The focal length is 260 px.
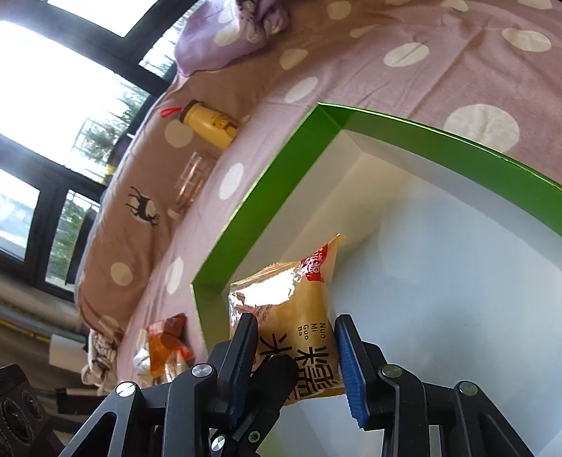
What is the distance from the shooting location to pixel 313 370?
0.099 metres

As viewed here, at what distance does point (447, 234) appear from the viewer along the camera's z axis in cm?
14.9

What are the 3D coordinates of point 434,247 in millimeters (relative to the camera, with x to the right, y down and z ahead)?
(102, 11, 154)

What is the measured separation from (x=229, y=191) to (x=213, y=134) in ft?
0.612

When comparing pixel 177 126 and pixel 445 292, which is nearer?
pixel 445 292

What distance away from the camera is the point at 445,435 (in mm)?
49

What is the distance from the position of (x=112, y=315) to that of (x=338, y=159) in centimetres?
76.6

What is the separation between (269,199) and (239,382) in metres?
0.171

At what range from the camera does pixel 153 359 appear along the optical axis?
12.44 inches

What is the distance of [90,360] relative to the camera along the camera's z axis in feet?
1.966

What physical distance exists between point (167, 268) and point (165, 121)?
34.0 cm

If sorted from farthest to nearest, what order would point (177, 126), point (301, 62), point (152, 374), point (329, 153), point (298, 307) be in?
point (177, 126) > point (301, 62) > point (152, 374) > point (329, 153) > point (298, 307)

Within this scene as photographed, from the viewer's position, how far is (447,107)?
7.57 inches

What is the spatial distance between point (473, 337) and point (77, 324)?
1.647 metres

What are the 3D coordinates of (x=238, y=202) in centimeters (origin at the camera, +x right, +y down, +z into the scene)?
(-6.3, -3.9, 38.7)

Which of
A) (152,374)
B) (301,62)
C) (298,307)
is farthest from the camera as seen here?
(301,62)

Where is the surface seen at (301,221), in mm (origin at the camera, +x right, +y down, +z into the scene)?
(19, -7, 249)

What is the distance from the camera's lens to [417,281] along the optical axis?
0.154m

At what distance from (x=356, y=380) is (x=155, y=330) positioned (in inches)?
13.80

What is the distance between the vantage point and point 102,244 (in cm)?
59.3

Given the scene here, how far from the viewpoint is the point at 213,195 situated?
0.473 m

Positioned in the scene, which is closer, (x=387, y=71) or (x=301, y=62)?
(x=387, y=71)
